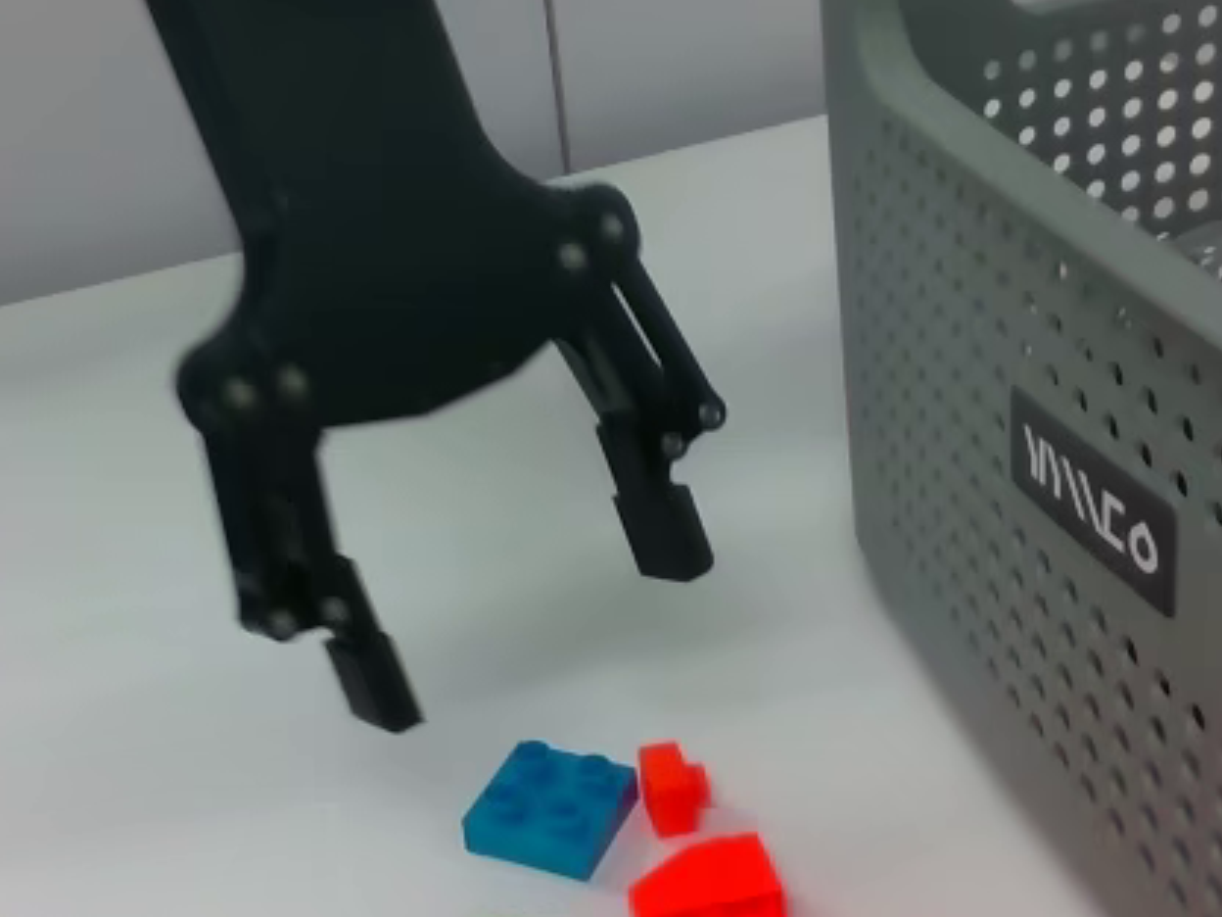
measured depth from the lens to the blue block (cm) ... 41.5
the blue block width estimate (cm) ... 3.3
